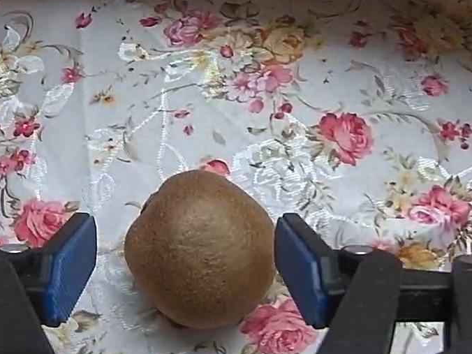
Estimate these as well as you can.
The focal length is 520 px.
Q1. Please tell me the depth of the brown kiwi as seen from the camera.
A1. 16.4 cm

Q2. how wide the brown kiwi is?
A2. 5.3 cm

